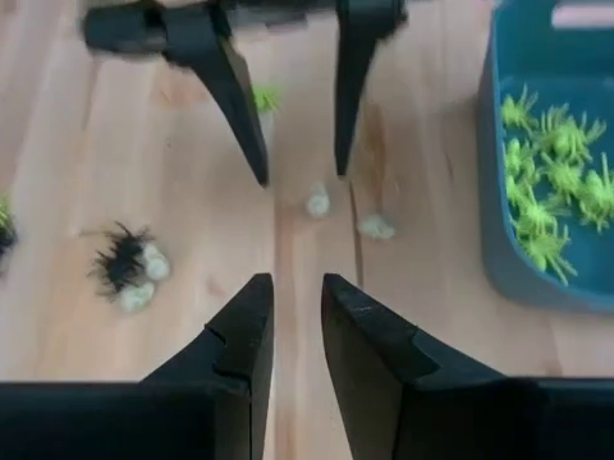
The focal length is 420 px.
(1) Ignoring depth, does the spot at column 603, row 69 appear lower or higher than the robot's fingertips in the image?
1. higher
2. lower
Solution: 1.
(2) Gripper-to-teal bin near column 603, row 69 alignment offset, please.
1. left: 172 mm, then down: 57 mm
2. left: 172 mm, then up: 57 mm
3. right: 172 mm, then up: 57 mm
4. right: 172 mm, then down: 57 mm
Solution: 3.
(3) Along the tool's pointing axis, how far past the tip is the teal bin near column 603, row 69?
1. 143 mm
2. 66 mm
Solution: 1.
